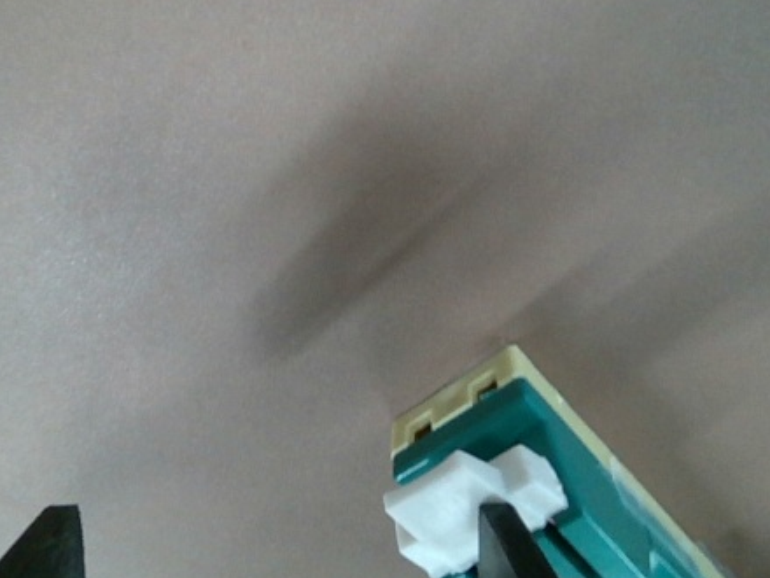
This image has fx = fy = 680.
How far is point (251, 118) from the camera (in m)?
0.17
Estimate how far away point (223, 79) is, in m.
0.17
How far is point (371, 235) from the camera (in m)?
0.18
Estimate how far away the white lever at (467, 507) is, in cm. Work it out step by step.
Physical span ~ 4.0 cm
Edges: (400, 546), (549, 461)
Apparent span = sqrt((549 - 400)**2 + (546 - 461)**2) = 172 px
Depth = focal length * physical span / apparent span = 680 * 4.0 / 172 = 15.8 cm
